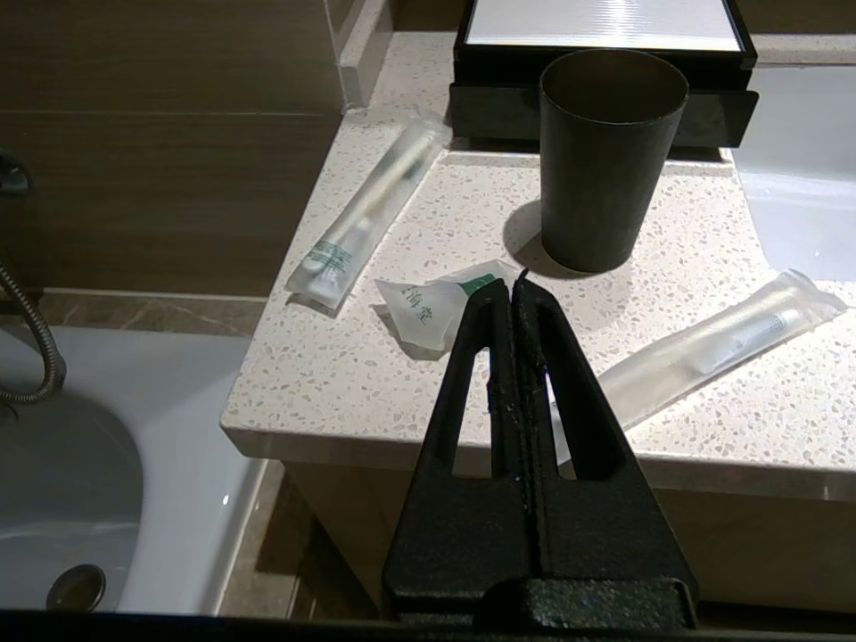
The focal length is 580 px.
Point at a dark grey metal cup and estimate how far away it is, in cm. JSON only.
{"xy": [614, 92], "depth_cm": 33.0}
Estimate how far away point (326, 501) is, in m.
0.390
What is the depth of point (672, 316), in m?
0.344
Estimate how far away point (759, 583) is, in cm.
43.4
